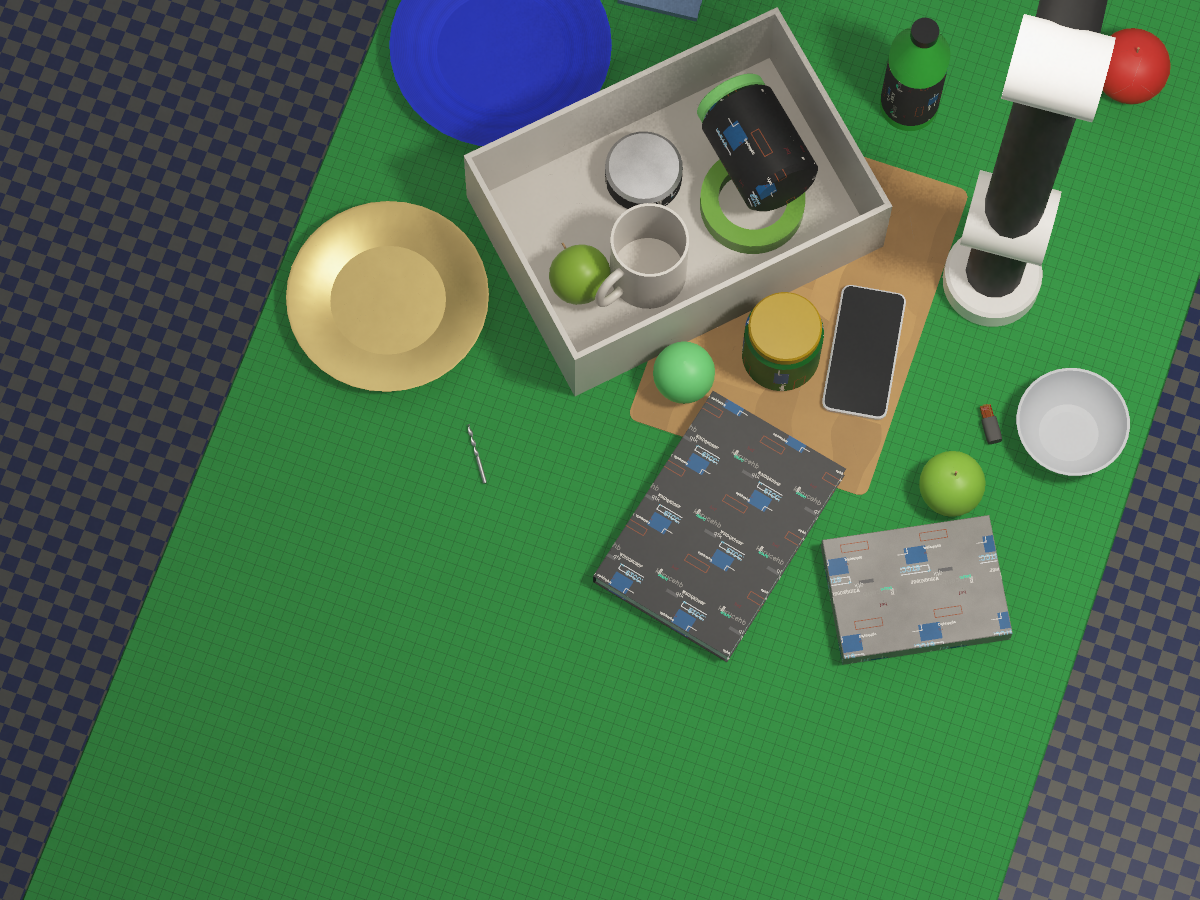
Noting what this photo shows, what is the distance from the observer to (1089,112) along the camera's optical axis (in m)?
3.388

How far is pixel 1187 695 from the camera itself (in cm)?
474.2

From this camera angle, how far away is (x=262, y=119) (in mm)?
4978

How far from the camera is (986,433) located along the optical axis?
12.958ft

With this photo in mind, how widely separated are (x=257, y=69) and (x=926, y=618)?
5.097 feet

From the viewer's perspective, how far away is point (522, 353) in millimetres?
3986

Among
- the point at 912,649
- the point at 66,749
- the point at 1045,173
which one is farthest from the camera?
the point at 66,749

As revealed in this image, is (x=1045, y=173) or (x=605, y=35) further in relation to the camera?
(x=605, y=35)

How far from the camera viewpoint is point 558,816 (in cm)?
383.1

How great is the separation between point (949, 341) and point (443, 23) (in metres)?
0.668

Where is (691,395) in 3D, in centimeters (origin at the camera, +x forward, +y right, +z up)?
(392.4, 9.8, 5.8)

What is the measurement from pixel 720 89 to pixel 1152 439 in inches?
44.44

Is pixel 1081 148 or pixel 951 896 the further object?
pixel 1081 148

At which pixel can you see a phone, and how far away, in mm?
[864,352], 3980 mm

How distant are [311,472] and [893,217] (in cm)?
69.7

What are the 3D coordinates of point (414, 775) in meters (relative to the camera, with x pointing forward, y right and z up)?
(3.843, -0.194, -0.340)

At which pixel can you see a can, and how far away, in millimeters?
[643, 170], 4010 millimeters

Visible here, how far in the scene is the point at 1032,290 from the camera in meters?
3.975

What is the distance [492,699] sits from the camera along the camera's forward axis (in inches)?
152.31
